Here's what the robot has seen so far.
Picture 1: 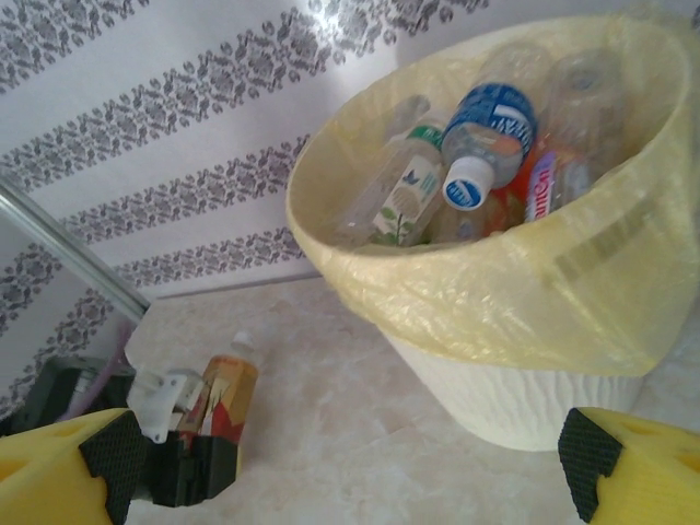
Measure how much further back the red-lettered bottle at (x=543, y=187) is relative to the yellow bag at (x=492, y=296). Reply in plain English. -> The red-lettered bottle at (x=543, y=187) is 7.4 centimetres farther back.
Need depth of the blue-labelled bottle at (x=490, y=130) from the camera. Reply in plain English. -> The depth is 29.3 centimetres.
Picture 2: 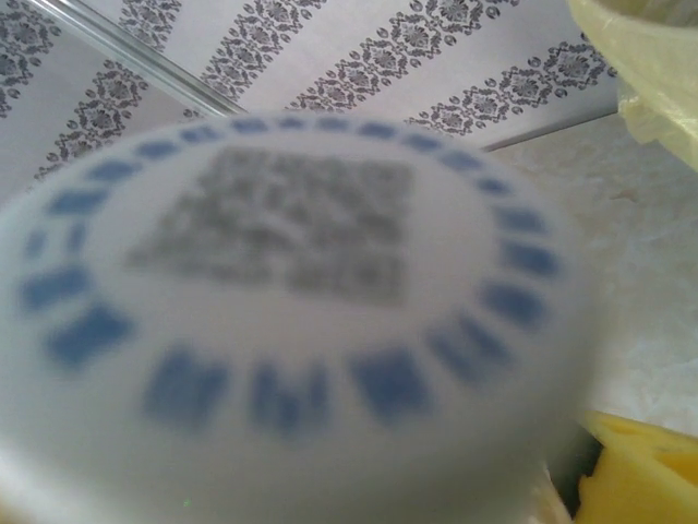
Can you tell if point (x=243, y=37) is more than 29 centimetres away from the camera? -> Yes
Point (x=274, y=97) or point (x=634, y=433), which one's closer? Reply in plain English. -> Point (x=634, y=433) is nearer.
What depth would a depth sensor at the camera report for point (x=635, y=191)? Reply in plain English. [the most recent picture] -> It's roughly 42.2 centimetres from the lens.
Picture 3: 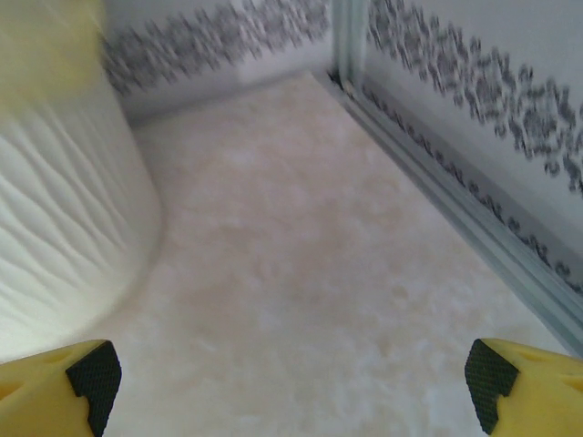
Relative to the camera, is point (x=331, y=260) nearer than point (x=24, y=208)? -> No
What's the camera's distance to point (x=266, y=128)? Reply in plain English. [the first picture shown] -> The depth is 55.5 centimetres.
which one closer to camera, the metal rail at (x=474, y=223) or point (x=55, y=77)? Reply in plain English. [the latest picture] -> Point (x=55, y=77), by the look of it.
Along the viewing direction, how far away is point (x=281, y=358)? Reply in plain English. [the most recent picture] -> It's roughly 26.4 centimetres from the lens.
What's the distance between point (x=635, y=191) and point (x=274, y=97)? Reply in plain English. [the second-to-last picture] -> I get 54.2 centimetres.
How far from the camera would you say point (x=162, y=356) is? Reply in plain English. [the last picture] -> Roughly 27.2 centimetres.
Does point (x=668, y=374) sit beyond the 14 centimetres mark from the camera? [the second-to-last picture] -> Yes
